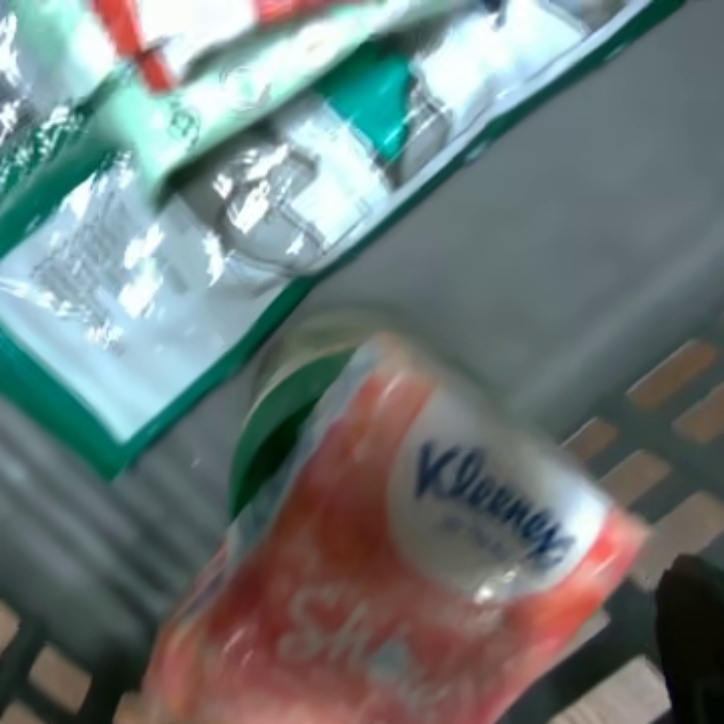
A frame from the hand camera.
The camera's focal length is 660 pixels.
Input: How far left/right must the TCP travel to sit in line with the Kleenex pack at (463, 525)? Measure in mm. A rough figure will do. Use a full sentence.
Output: Lining my fingers up with the Kleenex pack at (463, 525) takes a sideways move of 21 millimetres to the right.
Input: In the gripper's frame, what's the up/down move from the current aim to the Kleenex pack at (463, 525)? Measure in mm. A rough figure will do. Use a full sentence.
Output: In the tool frame, the Kleenex pack at (463, 525)'s up/down displacement from the approach line is 9 millimetres up.
